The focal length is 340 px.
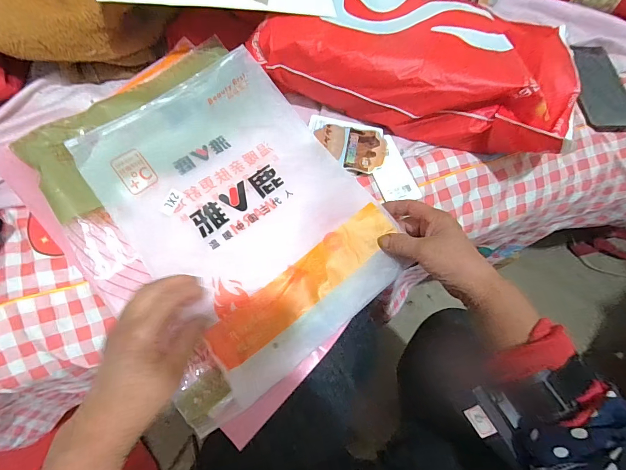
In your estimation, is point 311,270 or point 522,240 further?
point 522,240

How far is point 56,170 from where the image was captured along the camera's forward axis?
340 mm

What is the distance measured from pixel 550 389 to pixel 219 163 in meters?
0.381

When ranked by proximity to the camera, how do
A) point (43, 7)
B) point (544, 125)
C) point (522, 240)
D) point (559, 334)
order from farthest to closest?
point (522, 240)
point (544, 125)
point (43, 7)
point (559, 334)

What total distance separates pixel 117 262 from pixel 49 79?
30.3 centimetres

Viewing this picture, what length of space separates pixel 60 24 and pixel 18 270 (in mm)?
282

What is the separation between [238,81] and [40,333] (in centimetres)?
36.1

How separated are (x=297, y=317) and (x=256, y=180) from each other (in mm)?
169

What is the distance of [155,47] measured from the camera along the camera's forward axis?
18.75 inches

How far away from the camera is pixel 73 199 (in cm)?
34.2

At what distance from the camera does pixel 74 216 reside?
0.341 m

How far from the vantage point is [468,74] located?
0.406 m

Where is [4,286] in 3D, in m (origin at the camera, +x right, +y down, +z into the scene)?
(-0.324, 0.054, 0.329)

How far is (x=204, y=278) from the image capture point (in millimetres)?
356

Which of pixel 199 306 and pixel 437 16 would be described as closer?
pixel 199 306

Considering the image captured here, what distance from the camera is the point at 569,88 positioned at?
1.510ft

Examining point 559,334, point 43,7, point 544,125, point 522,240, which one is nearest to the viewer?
point 559,334

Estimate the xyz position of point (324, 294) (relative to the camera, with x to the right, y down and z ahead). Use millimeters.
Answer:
(10, 64, 376)

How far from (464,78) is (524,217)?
22.8 cm

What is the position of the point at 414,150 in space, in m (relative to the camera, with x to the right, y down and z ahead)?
(0.133, -0.114, 0.464)

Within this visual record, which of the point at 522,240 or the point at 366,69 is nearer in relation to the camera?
the point at 366,69

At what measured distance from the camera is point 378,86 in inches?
16.38

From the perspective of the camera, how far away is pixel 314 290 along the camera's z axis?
375mm
